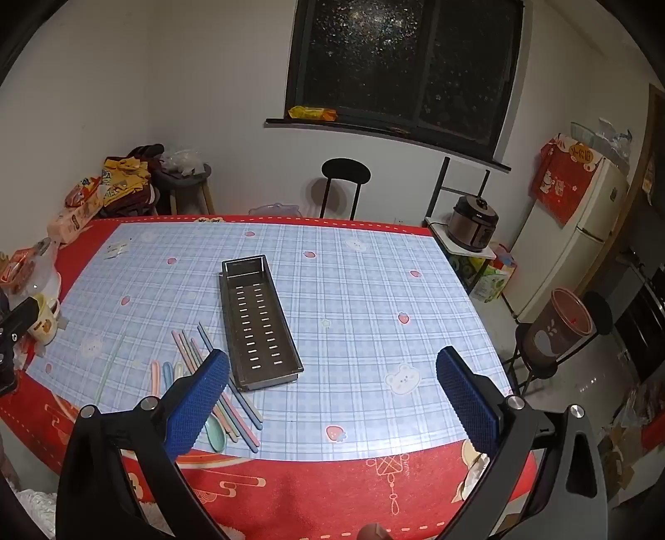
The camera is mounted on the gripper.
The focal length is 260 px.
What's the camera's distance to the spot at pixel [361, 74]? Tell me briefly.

Looks like 1081 mm.

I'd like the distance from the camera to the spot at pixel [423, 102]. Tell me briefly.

Around 1208 mm.

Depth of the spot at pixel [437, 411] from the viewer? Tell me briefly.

Roughly 357 mm.

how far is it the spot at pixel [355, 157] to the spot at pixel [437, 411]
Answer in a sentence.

It comes to 1310 mm.

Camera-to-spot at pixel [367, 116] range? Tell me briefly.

Depth: 1251 mm.

